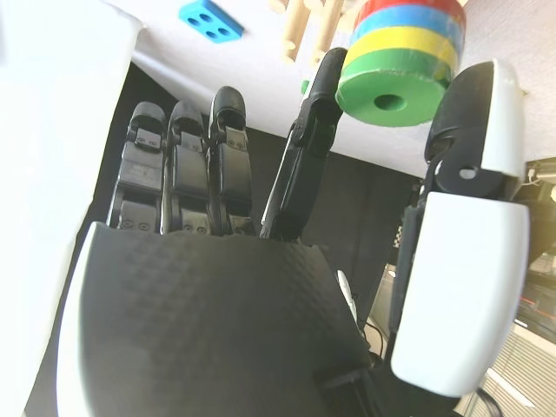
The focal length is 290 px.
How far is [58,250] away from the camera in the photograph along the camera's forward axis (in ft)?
1.076

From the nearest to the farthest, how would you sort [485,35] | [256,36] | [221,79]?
[485,35], [256,36], [221,79]

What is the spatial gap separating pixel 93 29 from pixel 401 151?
0.459 m

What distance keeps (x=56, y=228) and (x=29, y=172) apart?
6.5 cm

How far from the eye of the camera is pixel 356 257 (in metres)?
1.063

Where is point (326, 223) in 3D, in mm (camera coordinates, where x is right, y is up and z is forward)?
(130, 18, 956)

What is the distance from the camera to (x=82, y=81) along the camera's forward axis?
282 mm

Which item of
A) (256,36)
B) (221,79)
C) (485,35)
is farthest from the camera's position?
(221,79)

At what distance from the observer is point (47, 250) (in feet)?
1.060

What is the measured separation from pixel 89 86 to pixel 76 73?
16 mm

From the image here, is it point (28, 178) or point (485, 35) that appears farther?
point (28, 178)

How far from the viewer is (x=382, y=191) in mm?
997

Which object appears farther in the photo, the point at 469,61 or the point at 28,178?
the point at 28,178

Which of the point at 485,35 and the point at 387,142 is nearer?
the point at 485,35

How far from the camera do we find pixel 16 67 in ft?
0.873

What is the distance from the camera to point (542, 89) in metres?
0.216

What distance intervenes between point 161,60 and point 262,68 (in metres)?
0.157

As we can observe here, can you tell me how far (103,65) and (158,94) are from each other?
28.0cm

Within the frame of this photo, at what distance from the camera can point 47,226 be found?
1.032ft

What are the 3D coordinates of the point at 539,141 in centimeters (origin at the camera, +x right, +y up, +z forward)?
(28.0, 9.8, 31.0)

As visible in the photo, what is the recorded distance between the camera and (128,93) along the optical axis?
1.649 feet

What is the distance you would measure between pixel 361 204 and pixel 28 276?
871 mm

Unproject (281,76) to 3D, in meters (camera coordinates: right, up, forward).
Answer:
(-0.005, 0.176, 0.332)
